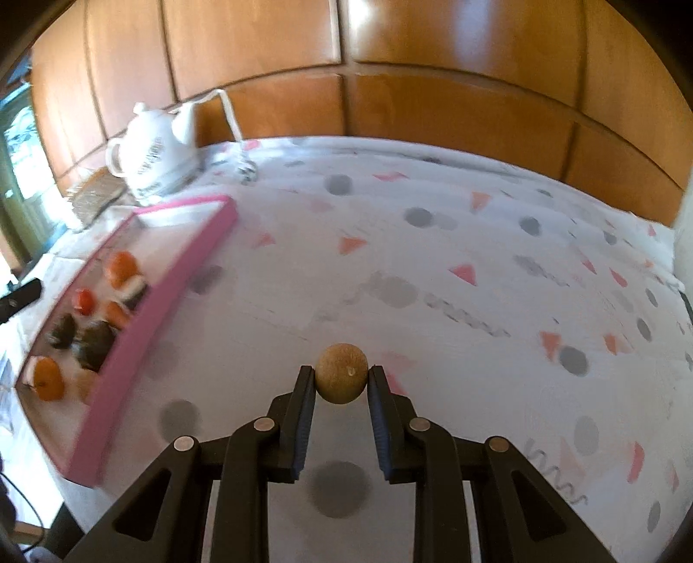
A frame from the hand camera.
Is the width of the small brown round fruit above 1.2cm? -> Yes
Which one is less deep in the scene, the patterned tablecloth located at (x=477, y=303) or the small brown round fruit? -> The small brown round fruit
Checking: how far is the small brown round fruit located at (x=341, y=379) from the tray located at (x=173, y=282)? -> 15.8cm
